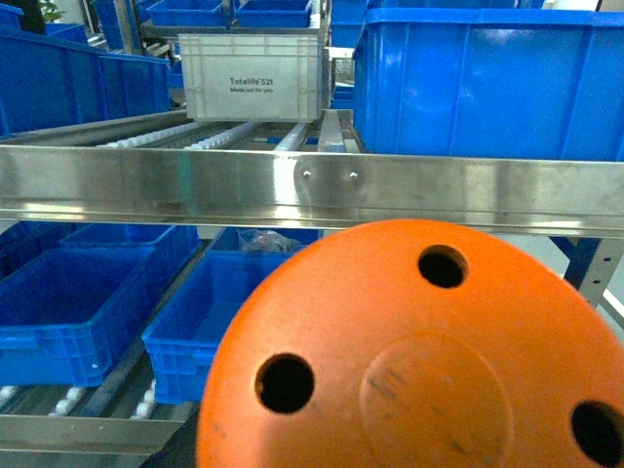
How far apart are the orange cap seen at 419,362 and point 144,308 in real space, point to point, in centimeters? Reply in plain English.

In the real scene, the orange cap seen at 419,362 and point 144,308 are separated by 113.5cm, point to point.

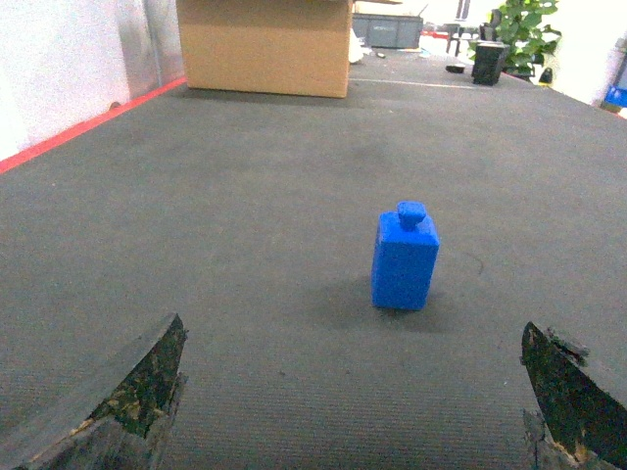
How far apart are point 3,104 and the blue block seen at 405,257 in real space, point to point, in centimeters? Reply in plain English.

In the real scene, point 3,104 and the blue block seen at 405,257 are separated by 69.4cm, point to point.

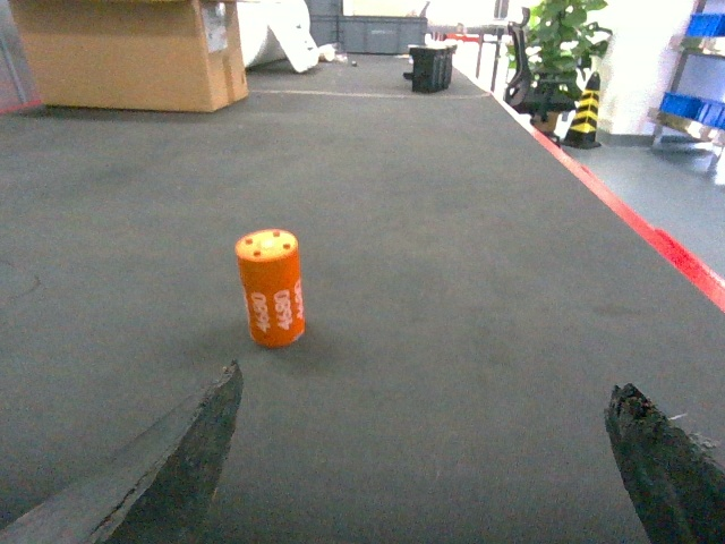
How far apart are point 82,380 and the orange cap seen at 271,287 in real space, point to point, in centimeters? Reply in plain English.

In the real scene, point 82,380 and the orange cap seen at 271,287 are separated by 15.2cm, point to point.

